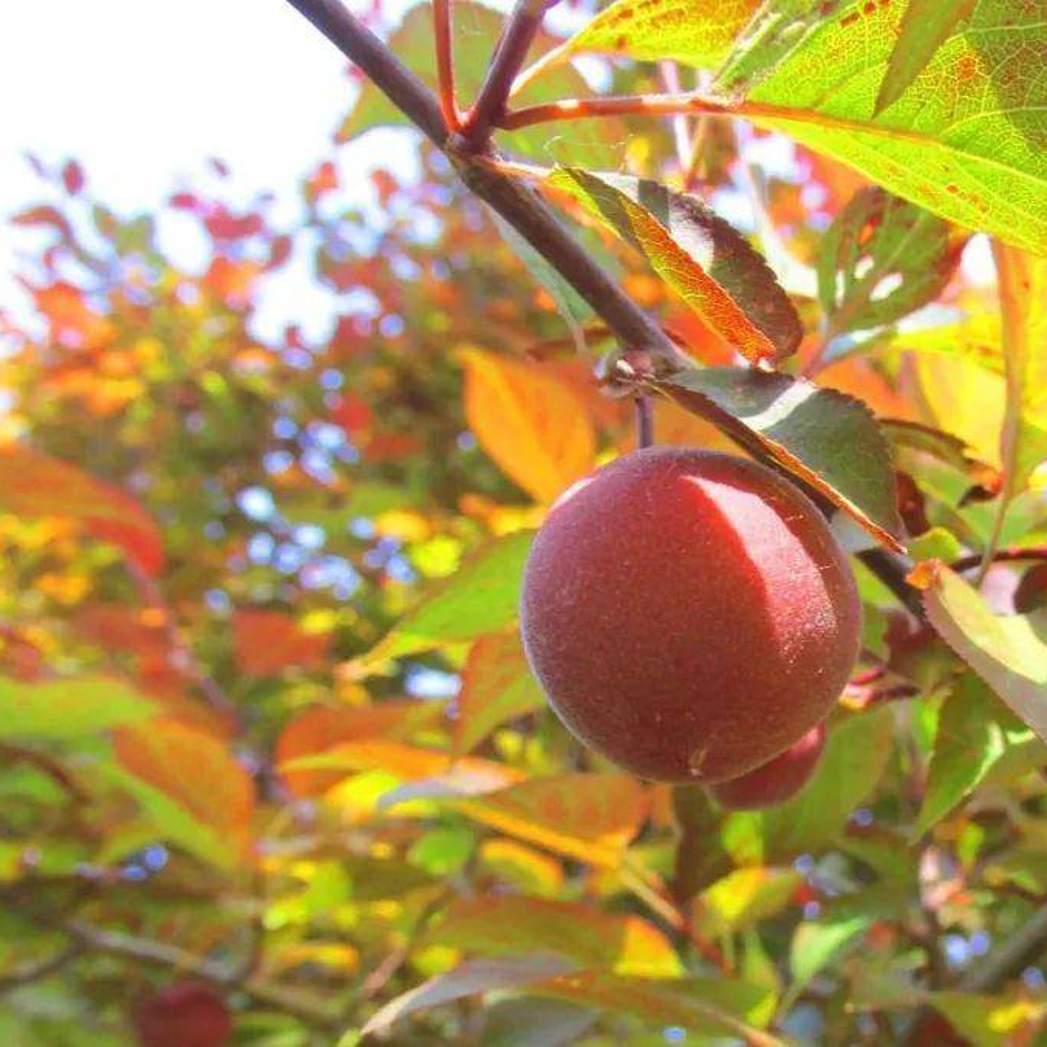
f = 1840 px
Q1. Camera-to-orange leaf located at (528, 422) range? Roughly is fine. Reply in plain English.
A1. The orange leaf located at (528, 422) lies at roughly 29 centimetres from the camera.

